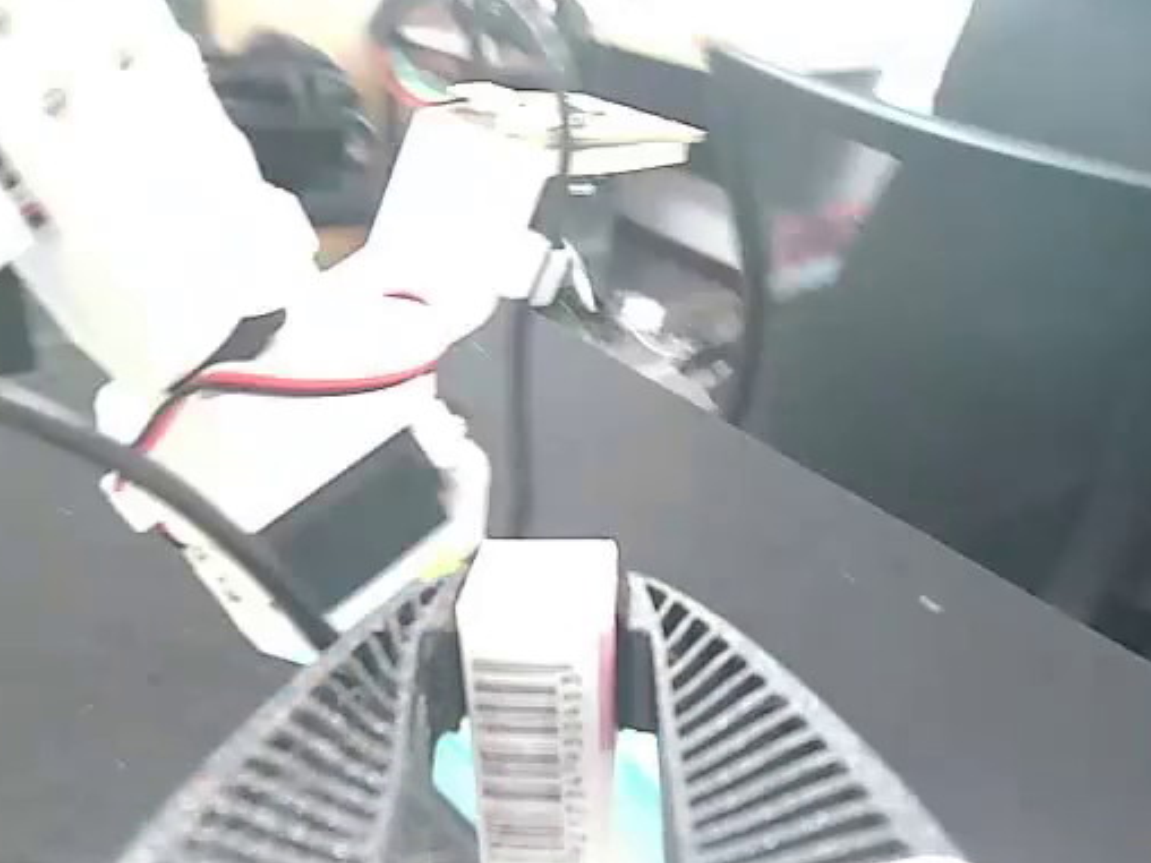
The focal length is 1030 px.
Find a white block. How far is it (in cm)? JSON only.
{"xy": [533, 750], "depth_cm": 12.4}
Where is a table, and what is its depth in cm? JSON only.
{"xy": [846, 639], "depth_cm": 45.0}
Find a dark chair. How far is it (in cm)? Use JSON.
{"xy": [959, 322], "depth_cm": 74.0}
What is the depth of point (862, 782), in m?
0.089
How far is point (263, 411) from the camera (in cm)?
17.8
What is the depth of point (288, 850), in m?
0.083
